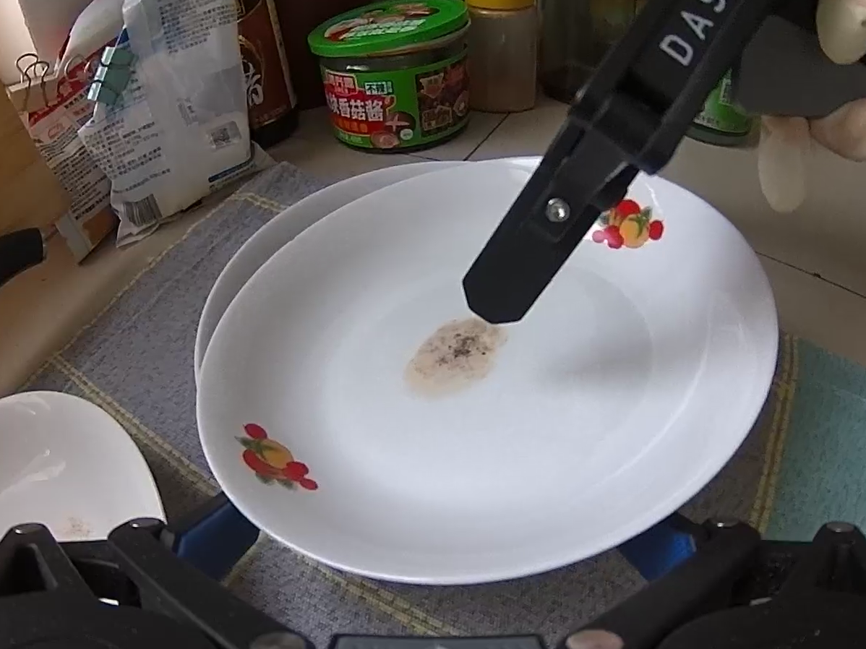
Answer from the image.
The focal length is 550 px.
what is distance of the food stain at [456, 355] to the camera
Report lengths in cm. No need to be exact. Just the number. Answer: 18
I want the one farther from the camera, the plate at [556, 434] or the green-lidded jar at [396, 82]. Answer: green-lidded jar
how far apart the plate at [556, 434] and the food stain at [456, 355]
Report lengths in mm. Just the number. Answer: 43
